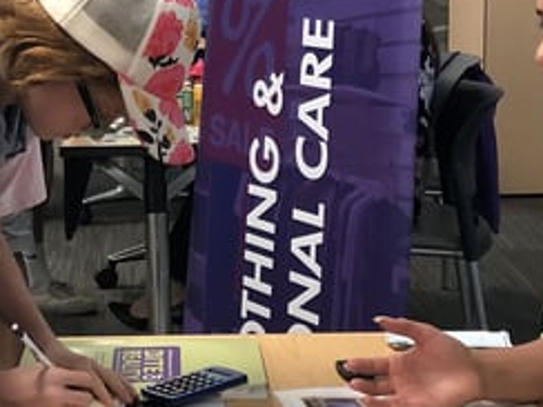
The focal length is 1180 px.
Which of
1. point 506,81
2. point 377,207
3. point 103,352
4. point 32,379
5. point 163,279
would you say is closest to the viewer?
point 32,379

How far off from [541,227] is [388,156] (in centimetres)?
301

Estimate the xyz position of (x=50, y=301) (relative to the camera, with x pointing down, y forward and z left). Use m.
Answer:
(0.34, 4.17, 0.78)

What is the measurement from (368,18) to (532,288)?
2239 millimetres

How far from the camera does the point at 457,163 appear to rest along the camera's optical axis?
3136mm

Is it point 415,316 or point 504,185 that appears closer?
point 415,316

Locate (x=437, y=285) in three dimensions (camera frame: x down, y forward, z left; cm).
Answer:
(31, 448, -62)

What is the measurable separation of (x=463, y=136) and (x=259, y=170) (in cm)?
66

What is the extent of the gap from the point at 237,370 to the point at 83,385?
23 cm

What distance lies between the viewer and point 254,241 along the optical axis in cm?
276

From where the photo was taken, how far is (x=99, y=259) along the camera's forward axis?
4.84m

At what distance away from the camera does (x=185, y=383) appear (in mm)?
1494

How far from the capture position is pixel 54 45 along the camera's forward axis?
1.56 meters

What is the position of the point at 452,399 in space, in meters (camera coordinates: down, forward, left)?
(0.24, 1.46, -0.22)

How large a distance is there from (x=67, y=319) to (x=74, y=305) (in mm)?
71

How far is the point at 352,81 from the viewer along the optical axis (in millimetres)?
2490

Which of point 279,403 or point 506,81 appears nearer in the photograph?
point 279,403

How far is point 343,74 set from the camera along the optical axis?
98.7 inches

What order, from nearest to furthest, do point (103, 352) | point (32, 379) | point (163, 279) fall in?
1. point (32, 379)
2. point (103, 352)
3. point (163, 279)

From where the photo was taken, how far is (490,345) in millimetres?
1637

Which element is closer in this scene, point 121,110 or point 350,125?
point 121,110

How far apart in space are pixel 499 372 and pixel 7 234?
2.25 m

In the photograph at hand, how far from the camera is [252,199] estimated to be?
2.77 m
